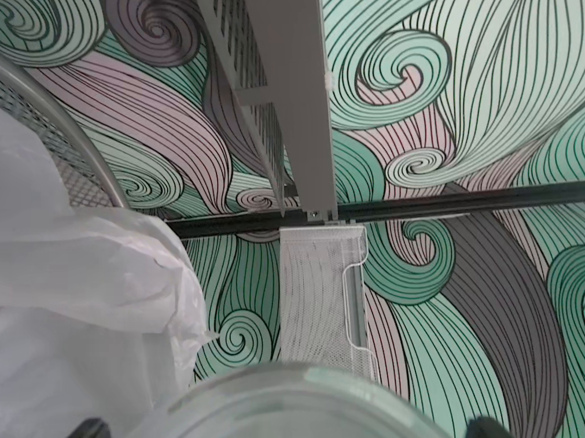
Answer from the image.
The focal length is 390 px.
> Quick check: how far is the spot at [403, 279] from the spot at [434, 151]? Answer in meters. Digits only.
0.239
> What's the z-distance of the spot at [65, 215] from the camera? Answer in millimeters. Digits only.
175
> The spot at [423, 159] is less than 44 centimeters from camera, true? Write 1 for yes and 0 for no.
0
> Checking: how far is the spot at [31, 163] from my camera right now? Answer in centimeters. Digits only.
15.8
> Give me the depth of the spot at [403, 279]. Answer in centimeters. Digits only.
74.3
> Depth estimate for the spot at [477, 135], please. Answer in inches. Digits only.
23.4
